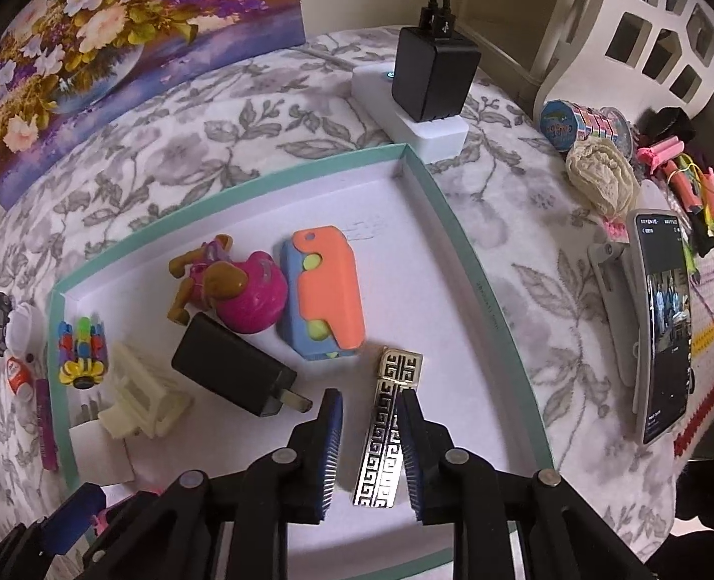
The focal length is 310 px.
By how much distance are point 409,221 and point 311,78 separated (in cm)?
20.5

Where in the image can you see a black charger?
(231,365)

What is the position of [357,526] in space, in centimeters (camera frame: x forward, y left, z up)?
(12.8, 0.1, -12.5)

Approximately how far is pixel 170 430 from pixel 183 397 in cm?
2.8

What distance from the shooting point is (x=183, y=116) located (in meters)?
0.247

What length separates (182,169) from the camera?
0.729 ft

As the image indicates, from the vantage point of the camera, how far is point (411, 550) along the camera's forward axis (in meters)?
0.122

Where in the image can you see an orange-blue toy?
(326, 290)

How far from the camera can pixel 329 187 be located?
198 millimetres

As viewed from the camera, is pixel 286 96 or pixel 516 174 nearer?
pixel 516 174

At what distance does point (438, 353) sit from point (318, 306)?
7.0 centimetres

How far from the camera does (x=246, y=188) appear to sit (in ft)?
0.573

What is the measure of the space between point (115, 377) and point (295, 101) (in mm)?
255

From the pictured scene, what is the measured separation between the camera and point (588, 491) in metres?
0.126

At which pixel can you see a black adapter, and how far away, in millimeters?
(431, 74), 151 millimeters

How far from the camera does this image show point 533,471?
0.127 m

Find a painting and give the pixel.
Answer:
(126, 54)

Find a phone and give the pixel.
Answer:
(662, 325)

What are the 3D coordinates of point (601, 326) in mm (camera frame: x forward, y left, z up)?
(167, -173, -22)

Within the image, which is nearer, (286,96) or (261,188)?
(261,188)

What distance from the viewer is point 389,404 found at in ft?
0.452

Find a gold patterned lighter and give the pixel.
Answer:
[389,425]
